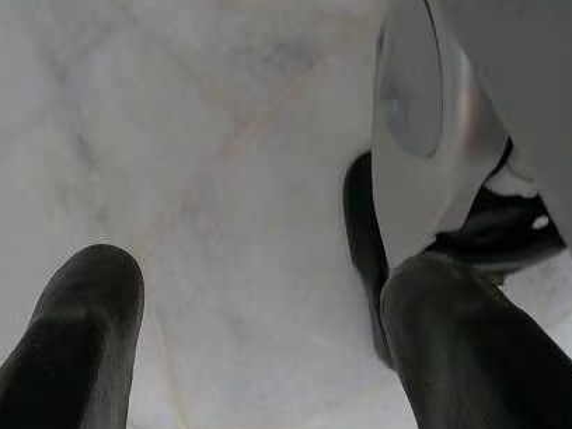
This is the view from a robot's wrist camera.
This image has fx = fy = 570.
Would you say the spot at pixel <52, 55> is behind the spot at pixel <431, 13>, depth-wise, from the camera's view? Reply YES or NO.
YES
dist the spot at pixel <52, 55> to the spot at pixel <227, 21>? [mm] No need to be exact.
171 mm
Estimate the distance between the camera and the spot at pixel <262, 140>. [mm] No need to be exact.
533 mm
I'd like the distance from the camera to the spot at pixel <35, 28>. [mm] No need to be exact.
539 mm
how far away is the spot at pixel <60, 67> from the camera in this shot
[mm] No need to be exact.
539 mm
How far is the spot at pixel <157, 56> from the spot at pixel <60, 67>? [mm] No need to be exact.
95 mm
